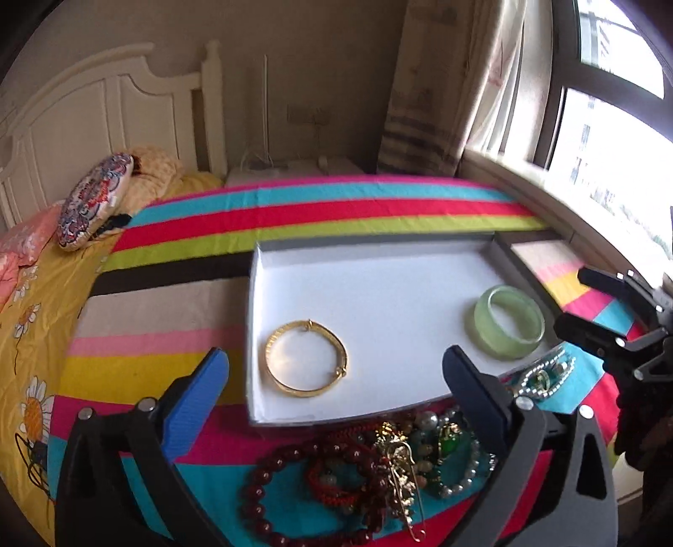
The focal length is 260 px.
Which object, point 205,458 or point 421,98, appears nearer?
point 205,458

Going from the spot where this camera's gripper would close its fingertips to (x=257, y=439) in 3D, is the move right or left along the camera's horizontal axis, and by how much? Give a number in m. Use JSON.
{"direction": "left", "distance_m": 0.049}

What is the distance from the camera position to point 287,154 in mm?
1000

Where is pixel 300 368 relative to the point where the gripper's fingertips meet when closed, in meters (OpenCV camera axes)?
(-0.025, 0.030, 0.045)

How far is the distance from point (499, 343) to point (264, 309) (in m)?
0.203

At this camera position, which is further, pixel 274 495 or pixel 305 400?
pixel 305 400

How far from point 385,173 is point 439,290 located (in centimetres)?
73.8

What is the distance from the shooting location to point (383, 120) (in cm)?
100.3

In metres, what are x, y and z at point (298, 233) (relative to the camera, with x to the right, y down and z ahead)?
(-0.045, -0.054, 0.311)

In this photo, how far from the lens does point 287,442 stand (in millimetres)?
137

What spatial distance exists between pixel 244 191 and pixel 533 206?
24.59 inches

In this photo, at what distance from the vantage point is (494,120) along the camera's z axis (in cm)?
58.7

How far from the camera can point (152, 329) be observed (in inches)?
7.42

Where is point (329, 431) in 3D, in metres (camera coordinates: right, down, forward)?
(-0.004, 0.093, 0.137)

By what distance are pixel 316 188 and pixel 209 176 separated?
0.659 meters

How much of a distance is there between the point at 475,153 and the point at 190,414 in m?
0.814

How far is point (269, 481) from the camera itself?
0.113m

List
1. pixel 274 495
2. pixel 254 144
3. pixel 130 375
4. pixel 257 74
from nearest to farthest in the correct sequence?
pixel 274 495, pixel 130 375, pixel 257 74, pixel 254 144

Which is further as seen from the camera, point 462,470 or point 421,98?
point 421,98

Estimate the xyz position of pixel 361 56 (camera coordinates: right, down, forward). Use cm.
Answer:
(10.7, -91.0, 77.5)

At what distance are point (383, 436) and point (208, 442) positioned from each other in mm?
111

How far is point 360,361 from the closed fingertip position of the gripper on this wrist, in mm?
62

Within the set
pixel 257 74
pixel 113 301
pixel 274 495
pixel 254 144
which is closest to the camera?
pixel 274 495

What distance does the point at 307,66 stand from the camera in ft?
2.519

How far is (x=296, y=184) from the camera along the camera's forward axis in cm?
43.4

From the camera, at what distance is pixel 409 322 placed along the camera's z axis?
0.213 m

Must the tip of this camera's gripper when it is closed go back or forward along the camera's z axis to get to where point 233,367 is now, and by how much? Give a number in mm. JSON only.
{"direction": "forward", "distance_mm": 43}
